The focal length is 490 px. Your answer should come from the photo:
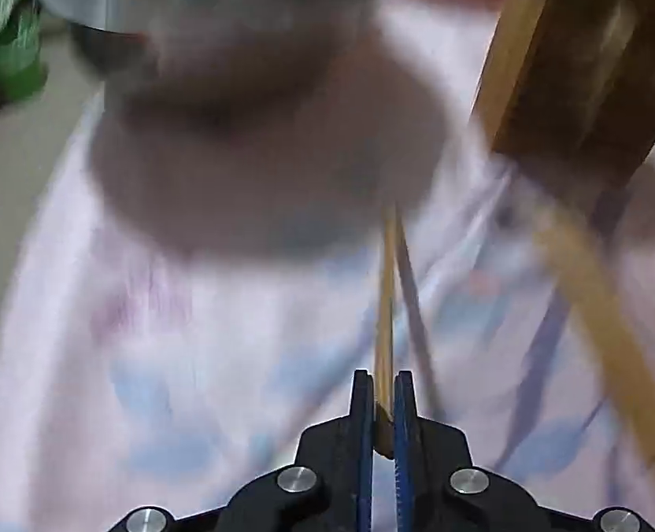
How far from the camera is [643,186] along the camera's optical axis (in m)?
0.352

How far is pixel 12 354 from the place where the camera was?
0.230 metres

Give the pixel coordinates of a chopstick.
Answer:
(386, 304)

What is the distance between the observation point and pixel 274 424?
0.228 meters

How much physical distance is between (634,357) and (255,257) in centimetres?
24.3

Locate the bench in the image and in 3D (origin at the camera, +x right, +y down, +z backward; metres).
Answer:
[224,359], at (-0.054, 0.048, -0.245)

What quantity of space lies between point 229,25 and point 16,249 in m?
1.237

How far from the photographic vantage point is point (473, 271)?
28.7 cm

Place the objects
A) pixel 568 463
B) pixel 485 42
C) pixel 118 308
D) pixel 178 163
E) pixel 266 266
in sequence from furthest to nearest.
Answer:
pixel 485 42, pixel 178 163, pixel 266 266, pixel 118 308, pixel 568 463

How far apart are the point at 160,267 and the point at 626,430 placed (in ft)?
0.944

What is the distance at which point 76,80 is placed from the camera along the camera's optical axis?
61.39 inches

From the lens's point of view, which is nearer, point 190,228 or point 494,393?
point 494,393

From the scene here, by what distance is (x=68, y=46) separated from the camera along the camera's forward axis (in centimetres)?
170.4

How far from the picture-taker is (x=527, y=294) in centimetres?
28.1

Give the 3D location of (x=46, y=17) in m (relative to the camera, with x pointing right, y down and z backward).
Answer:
(-1.413, -1.187, -1.848)

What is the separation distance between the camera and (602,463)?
0.221 metres

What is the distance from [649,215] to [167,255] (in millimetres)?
364

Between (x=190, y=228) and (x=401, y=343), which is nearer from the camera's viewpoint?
(x=401, y=343)

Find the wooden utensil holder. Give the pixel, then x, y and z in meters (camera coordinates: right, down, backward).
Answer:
[586,68], at (0.170, -0.134, -0.271)

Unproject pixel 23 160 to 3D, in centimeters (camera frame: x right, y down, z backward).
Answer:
(-100.4, -33.4, -133.1)
